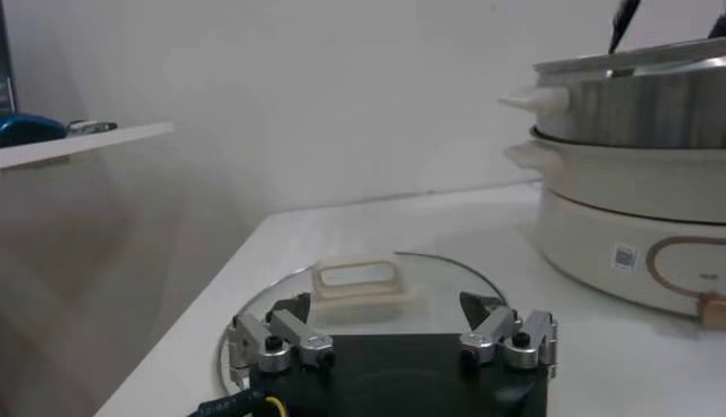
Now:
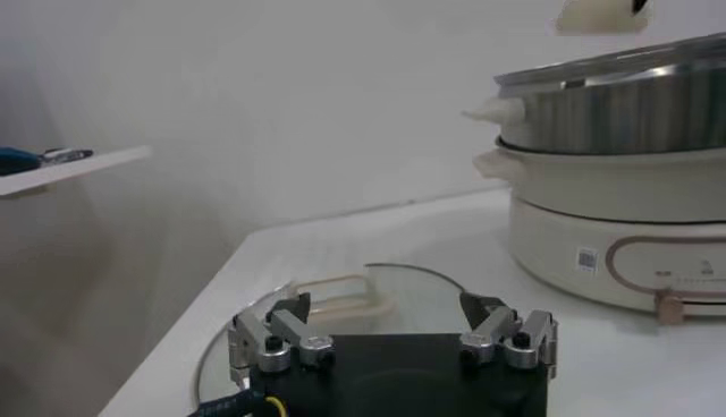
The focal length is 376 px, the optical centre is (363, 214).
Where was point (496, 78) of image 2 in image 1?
[535, 66]
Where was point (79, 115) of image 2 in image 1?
[103, 88]
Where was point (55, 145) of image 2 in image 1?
[79, 116]
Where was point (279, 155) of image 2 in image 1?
[300, 138]
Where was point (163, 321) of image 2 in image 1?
[177, 298]
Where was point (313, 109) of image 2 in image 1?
[337, 92]
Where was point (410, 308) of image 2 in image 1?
[433, 298]
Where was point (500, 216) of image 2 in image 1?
[529, 209]
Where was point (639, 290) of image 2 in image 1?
[681, 293]
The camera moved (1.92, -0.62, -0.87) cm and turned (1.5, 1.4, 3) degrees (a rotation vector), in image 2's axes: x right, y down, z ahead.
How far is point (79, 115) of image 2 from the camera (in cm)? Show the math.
In image 1: (103, 88)
Lens distortion: small
Corrected for the turn = (103, 88) rotated by (-1.5, -1.4, -3) degrees = (85, 111)
Shift in x = 85 - 79 = 6 px, too small to triangulate
Depth by eye: about 73.1 cm
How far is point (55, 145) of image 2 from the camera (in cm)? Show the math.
In image 1: (79, 116)
Lens distortion: small
Corrected for the turn = (79, 116) rotated by (-1.5, -1.4, -3) degrees = (61, 140)
Shift in x = 61 - 55 = 6 px, too small to triangulate
Depth by eye: about 74.9 cm
